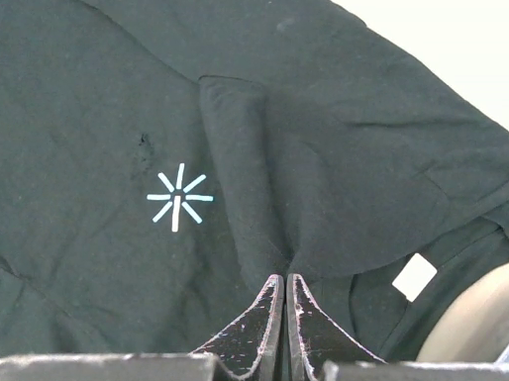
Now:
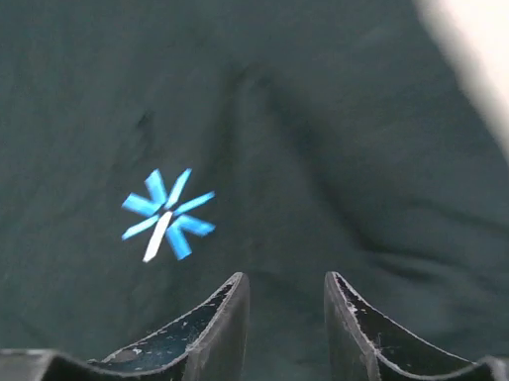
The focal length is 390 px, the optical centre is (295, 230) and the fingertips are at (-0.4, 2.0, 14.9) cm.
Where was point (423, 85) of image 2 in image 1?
[331, 43]
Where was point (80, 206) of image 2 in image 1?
[117, 211]
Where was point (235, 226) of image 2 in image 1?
[225, 193]
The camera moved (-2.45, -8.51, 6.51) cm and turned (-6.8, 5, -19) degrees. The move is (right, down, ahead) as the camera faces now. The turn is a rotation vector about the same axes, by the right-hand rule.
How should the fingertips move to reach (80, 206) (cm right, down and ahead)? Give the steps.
Match in image 1: (117, 211)
Lens distortion: small
Without the rotation = (117, 211) rotated by (6.8, -5, 19) degrees = (95, 96)
Parallax in y = 96 - 206 = -110 px
Pixels from centre = 96 - 230 = -134 px
Depth = (focal length × move down - pixels from centre × move ahead) / parallax = (390 × (-8.51) - (-134) × 6.51) / (-110) = (-3318.9 - (-872.34)) / (-110) = -2446.56 / (-110) = 22.2 cm
Right of the camera ≈ -12.4 cm
Down from the camera ≈ -1.4 cm
From the fingertips = (right, down, depth) - fingertips = (-12.4, -1.4, 22.2) - (-0.4, 2.0, 14.9) = (-12.0, -3.4, 7.3) cm
Would closing now pinch that exact spot? no
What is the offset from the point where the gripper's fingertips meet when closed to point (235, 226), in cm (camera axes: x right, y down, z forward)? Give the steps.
Match in image 1: (225, 193)
Lens distortion: small
Without the rotation = (225, 193) rotated by (6.8, -5, 19) degrees = (212, 118)
Parallax in y = 118 - 226 = -108 px
Pixels from centre = 118 - 230 = -112 px
Depth = (focal length × move down - pixels from centre × move ahead) / parallax = (390 × (-8.51) - (-112) × 6.51) / (-108) = (-3318.9 - (-729.12)) / (-108) = -2589.78 / (-108) = 24.0 cm
Right of the camera = (x - centre x) × depth / focal length = (235 - 295) × 24.0 / 390 = -3.7 cm
Down from the camera = (y - centre y) × depth / focal length = (226 - 230) × 24.0 / 390 = -0.2 cm
From the fingertips = (right, down, depth) - fingertips = (-3.7, -0.2, 24.0) - (-0.4, 2.0, 14.9) = (-3.3, -2.2, 9.1) cm
Would closing now pinch that exact spot? no
